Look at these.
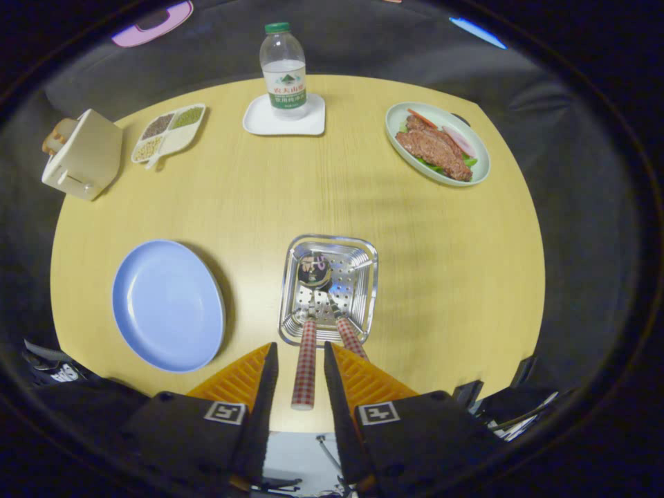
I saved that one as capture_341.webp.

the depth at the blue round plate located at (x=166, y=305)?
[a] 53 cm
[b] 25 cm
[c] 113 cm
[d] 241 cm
[b] 25 cm
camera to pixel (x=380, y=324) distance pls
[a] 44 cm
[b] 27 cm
[b] 27 cm
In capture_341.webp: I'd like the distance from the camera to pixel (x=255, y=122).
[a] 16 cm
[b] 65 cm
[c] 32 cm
[c] 32 cm
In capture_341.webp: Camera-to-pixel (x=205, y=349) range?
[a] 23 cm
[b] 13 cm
[a] 23 cm
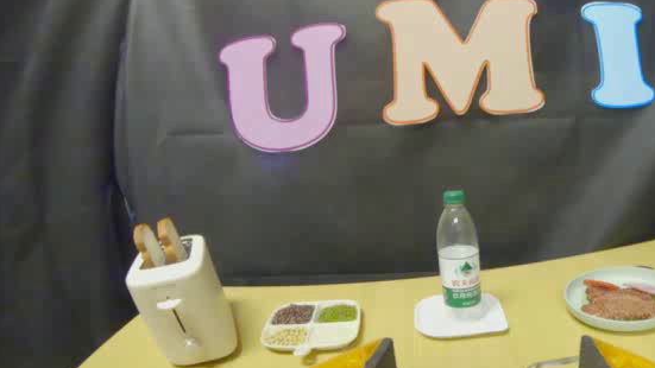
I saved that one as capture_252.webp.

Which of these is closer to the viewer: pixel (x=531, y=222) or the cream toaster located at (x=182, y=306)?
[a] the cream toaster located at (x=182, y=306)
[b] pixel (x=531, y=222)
[a] the cream toaster located at (x=182, y=306)
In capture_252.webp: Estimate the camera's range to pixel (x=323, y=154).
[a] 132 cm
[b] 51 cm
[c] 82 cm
[c] 82 cm
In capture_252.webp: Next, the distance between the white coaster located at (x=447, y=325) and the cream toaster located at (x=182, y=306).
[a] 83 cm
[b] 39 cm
[b] 39 cm
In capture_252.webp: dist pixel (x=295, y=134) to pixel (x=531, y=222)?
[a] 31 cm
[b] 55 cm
[b] 55 cm
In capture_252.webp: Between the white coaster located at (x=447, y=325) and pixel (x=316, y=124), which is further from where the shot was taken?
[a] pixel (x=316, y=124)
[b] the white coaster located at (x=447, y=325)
[a] pixel (x=316, y=124)
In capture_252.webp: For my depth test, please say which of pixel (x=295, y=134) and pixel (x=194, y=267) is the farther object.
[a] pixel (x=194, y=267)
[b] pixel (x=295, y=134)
[b] pixel (x=295, y=134)
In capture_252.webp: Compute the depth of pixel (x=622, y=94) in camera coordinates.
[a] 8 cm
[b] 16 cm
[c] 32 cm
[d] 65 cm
[d] 65 cm
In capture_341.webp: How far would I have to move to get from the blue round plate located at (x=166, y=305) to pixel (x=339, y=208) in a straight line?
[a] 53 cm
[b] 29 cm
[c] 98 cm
[b] 29 cm
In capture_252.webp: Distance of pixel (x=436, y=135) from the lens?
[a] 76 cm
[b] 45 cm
[a] 76 cm
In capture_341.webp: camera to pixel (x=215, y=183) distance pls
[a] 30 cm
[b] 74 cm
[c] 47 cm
[a] 30 cm
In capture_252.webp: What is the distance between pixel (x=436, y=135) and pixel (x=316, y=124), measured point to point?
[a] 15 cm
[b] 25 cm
[b] 25 cm
